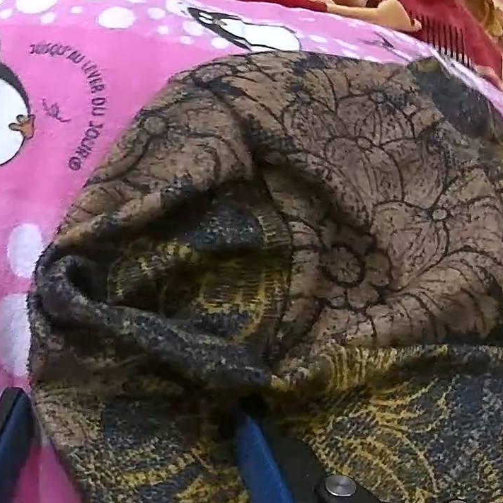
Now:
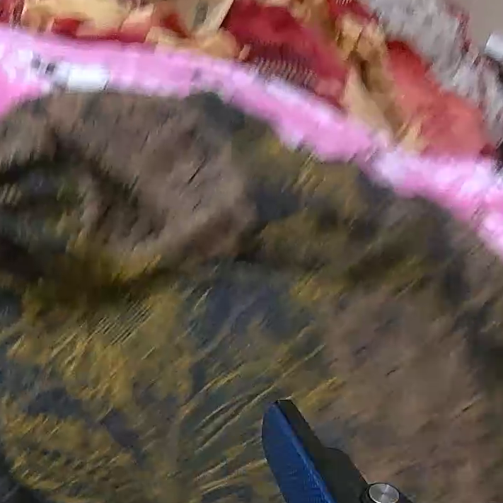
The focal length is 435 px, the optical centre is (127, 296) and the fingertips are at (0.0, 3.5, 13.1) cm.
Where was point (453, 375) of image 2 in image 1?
out of view
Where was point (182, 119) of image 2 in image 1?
[417, 106]
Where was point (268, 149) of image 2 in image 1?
out of view
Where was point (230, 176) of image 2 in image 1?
[490, 203]
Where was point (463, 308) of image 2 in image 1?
out of view
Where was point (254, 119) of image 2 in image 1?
[490, 110]
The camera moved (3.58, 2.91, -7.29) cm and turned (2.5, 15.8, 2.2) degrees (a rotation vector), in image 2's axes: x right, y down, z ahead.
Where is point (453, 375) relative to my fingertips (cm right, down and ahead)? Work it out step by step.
In image 1: out of view, so can't triangulate
Depth by eye ≈ 19.1 cm
Right of the camera ≈ 18.3 cm
Down from the camera ≈ 4.5 cm
Offset = (right, down, depth) - fingertips = (18.3, 4.5, 19.1) - (0.0, 3.5, 13.1) = (18.3, 1.0, 6.0) cm
Would closing now pinch that exact spot? no
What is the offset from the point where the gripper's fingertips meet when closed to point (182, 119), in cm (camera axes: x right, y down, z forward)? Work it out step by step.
In image 1: (417, 106)
Lens distortion: too large to triangulate
Depth by eye ≈ 22.0 cm
Right of the camera ≈ 3.0 cm
Down from the camera ≈ -9.6 cm
Offset = (right, down, depth) - fingertips = (3.0, -9.6, 22.0) - (0.0, 3.5, 13.1) = (3.0, -13.1, 8.9) cm
Would closing now pinch that exact spot? no
